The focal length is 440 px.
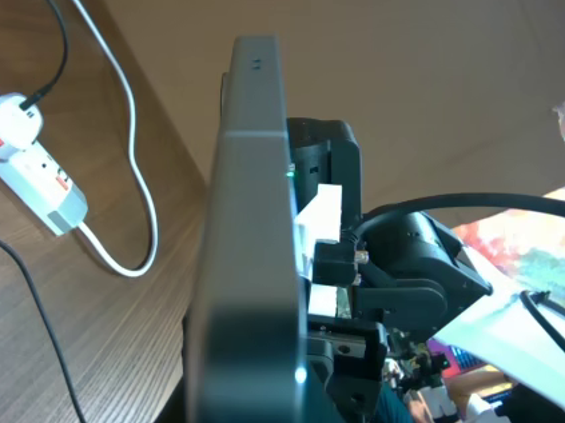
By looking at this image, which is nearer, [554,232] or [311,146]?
[311,146]

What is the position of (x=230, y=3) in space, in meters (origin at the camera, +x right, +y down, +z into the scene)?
(-0.096, -0.381, 0.781)

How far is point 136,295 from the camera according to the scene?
1.799 feet

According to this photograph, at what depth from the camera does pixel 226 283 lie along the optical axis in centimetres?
6.4

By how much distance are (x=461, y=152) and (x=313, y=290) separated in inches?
29.59

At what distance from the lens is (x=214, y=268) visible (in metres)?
0.066

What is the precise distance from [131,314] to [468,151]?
67.0 centimetres

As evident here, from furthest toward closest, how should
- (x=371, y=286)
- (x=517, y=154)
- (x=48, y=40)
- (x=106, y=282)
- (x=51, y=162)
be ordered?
(x=517, y=154) → (x=48, y=40) → (x=106, y=282) → (x=51, y=162) → (x=371, y=286)

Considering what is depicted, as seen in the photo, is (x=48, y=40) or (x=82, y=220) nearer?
(x=82, y=220)

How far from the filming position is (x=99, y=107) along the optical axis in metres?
0.641

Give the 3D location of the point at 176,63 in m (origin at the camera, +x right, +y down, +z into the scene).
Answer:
(-0.207, -0.290, 0.830)

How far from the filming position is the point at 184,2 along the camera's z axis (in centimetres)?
78.6

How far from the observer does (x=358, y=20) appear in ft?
2.542

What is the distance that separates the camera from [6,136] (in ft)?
1.244

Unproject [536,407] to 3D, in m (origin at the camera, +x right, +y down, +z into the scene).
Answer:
(0.222, 0.172, 0.396)

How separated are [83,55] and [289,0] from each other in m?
0.369

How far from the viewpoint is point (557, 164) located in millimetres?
843

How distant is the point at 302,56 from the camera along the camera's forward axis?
0.804 meters

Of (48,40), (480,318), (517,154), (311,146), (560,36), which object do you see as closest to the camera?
(311,146)

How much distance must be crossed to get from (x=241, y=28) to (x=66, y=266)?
550 millimetres

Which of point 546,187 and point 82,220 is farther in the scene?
point 546,187

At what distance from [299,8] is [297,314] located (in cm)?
80.8

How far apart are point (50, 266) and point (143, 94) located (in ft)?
1.524
